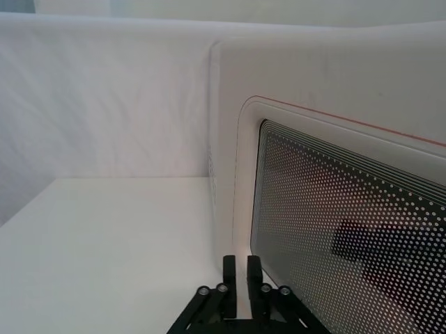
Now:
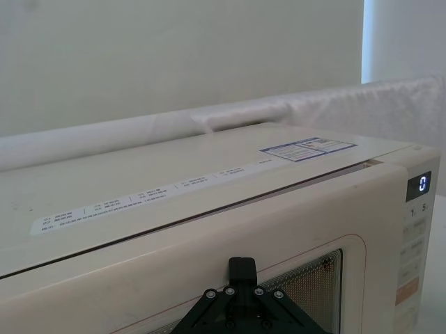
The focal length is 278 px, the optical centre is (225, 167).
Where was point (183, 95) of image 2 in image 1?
[347, 23]
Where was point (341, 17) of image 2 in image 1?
out of view
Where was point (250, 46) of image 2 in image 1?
out of view
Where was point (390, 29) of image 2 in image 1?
out of view
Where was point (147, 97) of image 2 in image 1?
[316, 18]
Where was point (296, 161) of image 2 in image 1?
out of view
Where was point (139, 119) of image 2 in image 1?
[315, 28]
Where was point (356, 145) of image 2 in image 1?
out of view
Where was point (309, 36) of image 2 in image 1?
out of view
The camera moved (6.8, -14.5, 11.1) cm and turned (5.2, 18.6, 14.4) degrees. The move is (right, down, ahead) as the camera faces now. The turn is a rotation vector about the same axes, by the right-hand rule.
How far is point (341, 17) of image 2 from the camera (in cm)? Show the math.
In image 1: out of view, so can't triangulate
Estimated depth ~ 74.6 cm
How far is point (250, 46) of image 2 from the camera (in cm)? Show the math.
In image 1: out of view, so can't triangulate
Estimated depth ~ 61.9 cm
